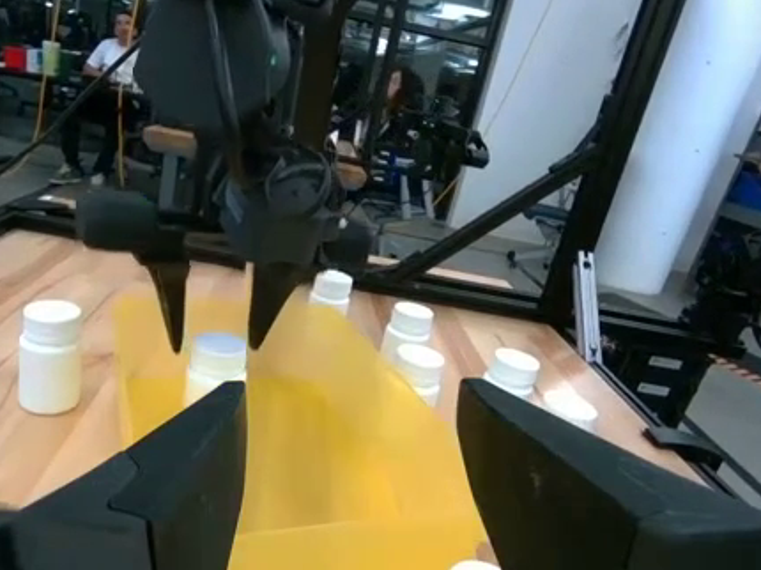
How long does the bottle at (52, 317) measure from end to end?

Roughly 7.8 cm at its longest.

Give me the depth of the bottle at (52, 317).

About 36.8 cm from the camera.

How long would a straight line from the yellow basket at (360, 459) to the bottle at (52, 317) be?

23.1 cm

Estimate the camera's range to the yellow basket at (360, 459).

About 41.1 cm from the camera.

